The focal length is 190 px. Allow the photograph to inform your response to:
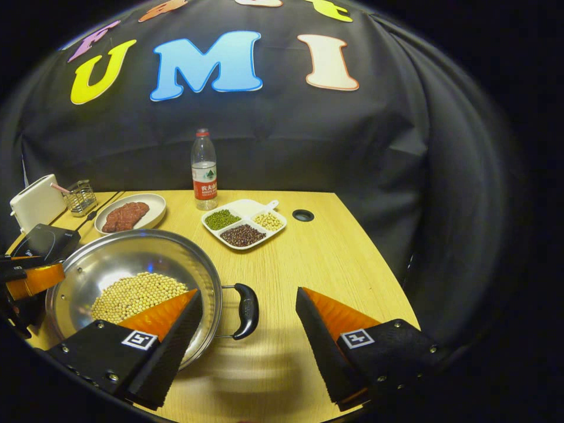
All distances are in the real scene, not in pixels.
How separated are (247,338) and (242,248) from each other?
0.178 metres

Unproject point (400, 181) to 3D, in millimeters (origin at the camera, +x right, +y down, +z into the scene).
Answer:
(388, -107, 512)

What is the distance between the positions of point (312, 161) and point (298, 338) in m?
0.497

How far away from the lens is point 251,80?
40.2 cm

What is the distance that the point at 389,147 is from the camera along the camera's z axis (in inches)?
18.85

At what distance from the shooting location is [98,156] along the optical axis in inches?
16.30

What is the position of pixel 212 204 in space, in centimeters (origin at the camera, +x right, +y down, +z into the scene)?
(-17.6, -2.0, 45.9)

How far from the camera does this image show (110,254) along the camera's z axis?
0.207 meters

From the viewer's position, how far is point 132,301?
0.573ft

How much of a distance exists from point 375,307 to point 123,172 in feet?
2.661

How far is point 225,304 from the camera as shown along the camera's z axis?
0.753 ft

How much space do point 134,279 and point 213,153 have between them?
35.0cm

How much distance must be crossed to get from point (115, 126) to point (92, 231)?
420mm

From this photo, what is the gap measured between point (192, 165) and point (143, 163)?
25.5 centimetres

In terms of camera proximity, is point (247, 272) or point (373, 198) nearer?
point (247, 272)

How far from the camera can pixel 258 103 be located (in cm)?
44.1

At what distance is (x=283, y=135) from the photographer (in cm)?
49.4

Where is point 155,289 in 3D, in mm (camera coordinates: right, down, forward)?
(-179, 132, 206)

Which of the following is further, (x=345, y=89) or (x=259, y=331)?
(x=345, y=89)

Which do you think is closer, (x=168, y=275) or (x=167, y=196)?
(x=168, y=275)

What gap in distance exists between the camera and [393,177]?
1.698ft
